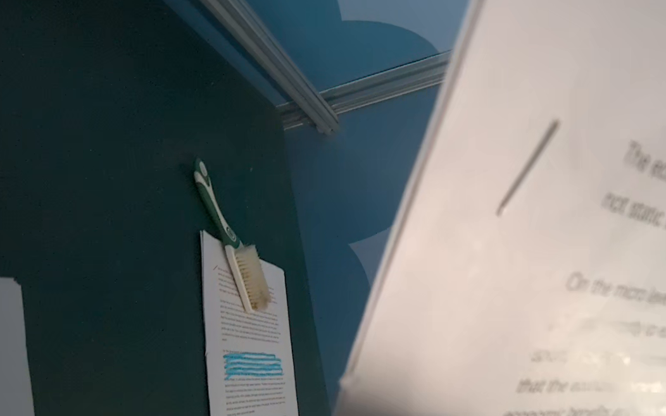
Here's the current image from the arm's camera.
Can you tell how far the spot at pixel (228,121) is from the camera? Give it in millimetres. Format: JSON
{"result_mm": 655}

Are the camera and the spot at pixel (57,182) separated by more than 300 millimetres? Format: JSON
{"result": true}

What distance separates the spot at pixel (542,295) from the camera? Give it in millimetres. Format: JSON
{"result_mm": 68}

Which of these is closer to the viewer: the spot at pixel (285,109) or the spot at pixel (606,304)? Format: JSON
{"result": "spot at pixel (606,304)"}

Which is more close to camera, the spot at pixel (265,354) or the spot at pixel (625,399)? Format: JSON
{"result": "spot at pixel (625,399)"}

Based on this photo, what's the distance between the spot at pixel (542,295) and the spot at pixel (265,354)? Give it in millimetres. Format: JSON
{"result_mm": 565}

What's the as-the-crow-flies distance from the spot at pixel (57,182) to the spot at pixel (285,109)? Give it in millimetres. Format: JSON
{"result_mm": 511}

